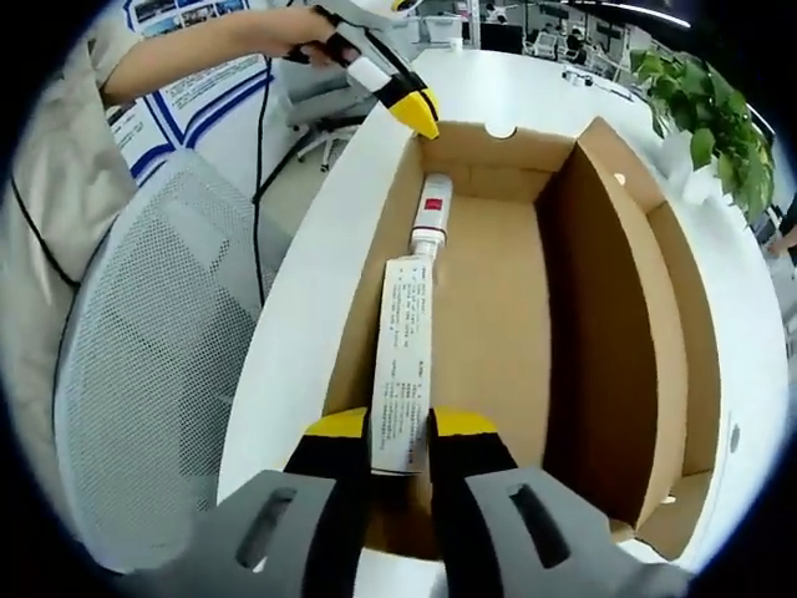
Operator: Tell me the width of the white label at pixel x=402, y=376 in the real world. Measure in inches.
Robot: 1.0 inches
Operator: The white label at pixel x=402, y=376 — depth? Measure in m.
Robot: 0.119 meters
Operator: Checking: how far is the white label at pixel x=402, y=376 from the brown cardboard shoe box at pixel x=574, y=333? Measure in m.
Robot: 0.135 meters
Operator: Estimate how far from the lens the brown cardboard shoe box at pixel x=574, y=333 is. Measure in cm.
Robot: 16.2 centimeters
